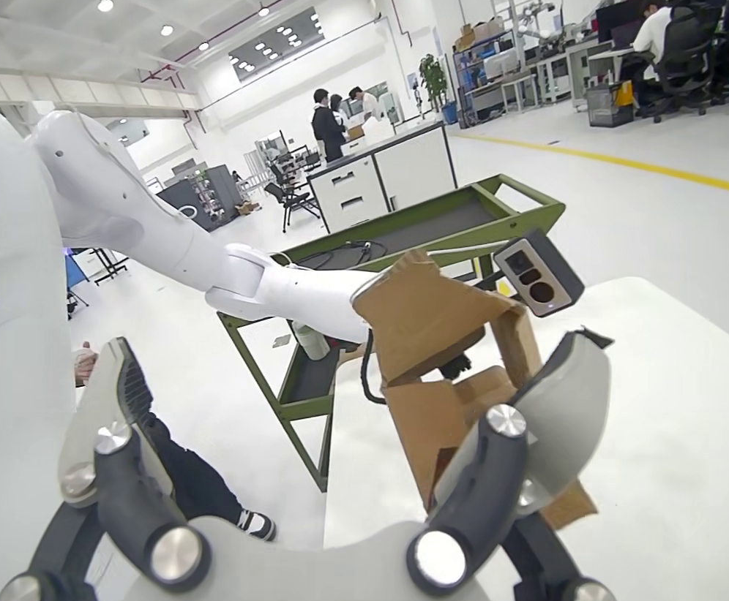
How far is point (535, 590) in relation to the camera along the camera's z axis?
70 millimetres

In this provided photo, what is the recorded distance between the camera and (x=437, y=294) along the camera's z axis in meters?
0.163

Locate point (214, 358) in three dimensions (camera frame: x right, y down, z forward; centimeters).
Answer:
(-96.1, 36.5, 213.9)

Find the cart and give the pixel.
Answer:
(525, 196)

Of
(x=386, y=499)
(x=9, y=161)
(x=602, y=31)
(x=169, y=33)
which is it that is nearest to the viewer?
(x=9, y=161)

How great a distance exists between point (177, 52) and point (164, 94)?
84.3cm

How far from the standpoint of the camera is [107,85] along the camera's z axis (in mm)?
4619

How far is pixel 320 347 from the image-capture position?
1.093 m

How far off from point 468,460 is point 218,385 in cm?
204.1

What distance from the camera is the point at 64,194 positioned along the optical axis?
31.1 cm

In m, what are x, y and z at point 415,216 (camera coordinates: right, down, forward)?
(0.126, -0.219, 0.935)

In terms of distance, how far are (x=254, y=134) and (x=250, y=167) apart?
798 millimetres

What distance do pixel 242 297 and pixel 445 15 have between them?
6.159m

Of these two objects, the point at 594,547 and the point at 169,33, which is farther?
the point at 169,33

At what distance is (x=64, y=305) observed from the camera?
0.848ft

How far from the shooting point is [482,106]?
5.367 m

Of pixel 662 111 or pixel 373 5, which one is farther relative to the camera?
pixel 373 5

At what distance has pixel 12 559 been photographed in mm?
202
